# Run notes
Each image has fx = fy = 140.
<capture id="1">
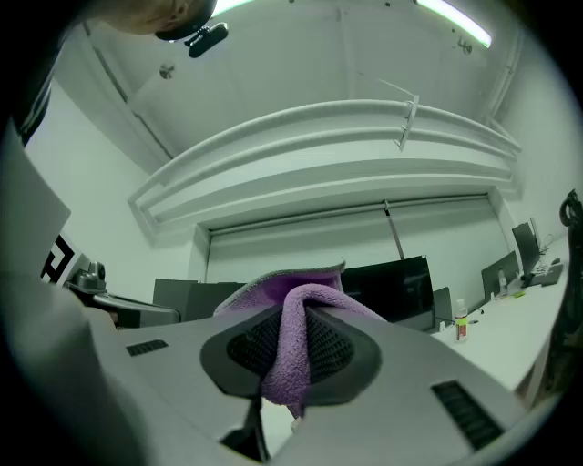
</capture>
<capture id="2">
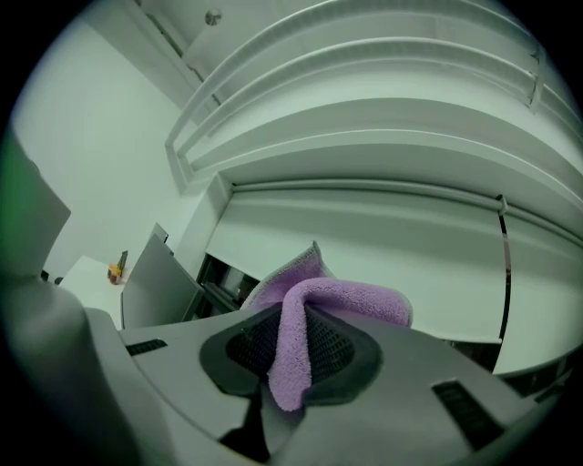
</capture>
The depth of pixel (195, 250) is 0.97 m.
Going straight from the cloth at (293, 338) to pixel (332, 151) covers 0.67 m.
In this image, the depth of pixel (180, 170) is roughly 1.36 m.
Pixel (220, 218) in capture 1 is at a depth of 1.22 m.
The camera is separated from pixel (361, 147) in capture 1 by 1.00 m.
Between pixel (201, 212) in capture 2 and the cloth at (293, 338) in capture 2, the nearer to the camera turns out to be the cloth at (293, 338) in capture 2.
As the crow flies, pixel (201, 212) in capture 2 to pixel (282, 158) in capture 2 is 0.77 m.
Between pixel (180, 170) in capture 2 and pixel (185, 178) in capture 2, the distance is 0.12 m.
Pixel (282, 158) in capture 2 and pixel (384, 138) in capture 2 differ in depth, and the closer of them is pixel (384, 138) in capture 2.
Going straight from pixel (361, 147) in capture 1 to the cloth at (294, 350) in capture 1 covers 1.37 m.
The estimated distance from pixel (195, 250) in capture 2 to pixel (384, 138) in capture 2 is 1.36 m.
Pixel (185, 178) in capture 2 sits 1.42 m from the camera.
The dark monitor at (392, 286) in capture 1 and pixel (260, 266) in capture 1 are 0.98 m apart.
